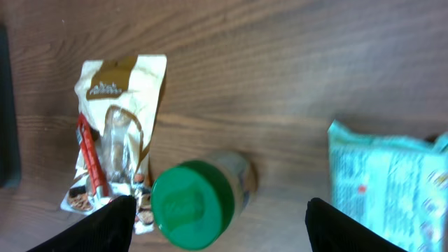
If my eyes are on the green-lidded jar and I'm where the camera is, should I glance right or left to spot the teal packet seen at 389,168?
Right.
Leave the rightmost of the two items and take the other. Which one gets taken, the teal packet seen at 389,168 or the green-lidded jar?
The green-lidded jar.
